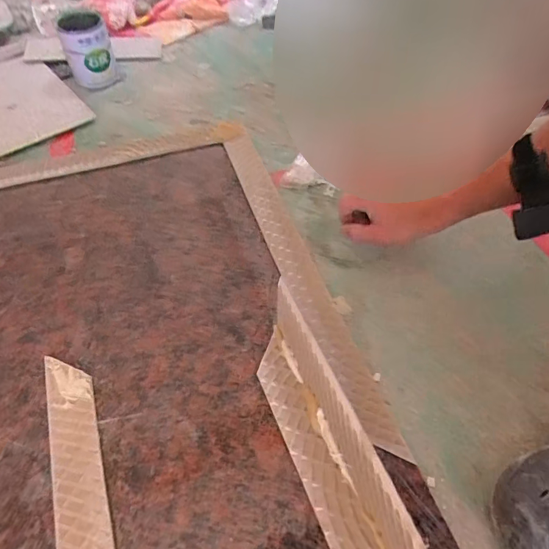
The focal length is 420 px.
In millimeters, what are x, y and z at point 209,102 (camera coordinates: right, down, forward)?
(-132, -348, 855)

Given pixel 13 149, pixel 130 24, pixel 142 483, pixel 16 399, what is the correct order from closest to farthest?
pixel 142 483 < pixel 16 399 < pixel 13 149 < pixel 130 24

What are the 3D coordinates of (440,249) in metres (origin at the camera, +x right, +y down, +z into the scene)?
(0.239, -0.036, 0.608)

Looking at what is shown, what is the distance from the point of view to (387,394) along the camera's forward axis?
480mm

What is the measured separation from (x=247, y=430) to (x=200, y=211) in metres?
0.334

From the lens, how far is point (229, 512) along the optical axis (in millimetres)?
402

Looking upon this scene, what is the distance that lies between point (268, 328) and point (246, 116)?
489mm

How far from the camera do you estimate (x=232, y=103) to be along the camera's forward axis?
0.853m

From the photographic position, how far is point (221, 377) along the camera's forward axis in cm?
48.2

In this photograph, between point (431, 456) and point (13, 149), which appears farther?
point (13, 149)

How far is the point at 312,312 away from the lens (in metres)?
0.526

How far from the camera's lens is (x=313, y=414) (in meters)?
0.442

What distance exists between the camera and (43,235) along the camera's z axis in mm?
612

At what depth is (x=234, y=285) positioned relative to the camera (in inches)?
21.96

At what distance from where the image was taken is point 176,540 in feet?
1.276

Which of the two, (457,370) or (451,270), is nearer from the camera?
(457,370)

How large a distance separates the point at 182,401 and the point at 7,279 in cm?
30.7

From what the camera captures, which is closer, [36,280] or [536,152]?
[536,152]

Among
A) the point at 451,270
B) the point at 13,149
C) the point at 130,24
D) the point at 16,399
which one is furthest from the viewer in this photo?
the point at 130,24

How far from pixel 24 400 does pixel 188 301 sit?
211 millimetres

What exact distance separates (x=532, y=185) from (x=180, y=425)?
459 mm

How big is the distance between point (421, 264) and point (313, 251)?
0.152m

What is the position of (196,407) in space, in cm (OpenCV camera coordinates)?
(-8.6, 14.6, 46.2)
